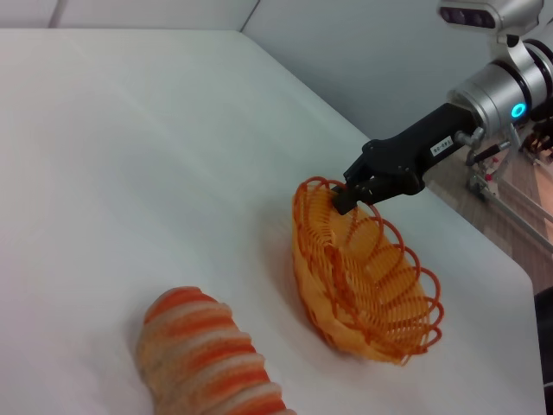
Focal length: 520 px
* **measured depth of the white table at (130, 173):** 0.40m
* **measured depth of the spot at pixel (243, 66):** 0.71m
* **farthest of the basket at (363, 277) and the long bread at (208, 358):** The basket
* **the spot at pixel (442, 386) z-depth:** 0.43m
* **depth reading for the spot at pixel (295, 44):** 0.80m
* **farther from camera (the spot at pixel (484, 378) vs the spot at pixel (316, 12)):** The spot at pixel (316, 12)
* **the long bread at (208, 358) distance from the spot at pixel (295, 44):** 0.63m
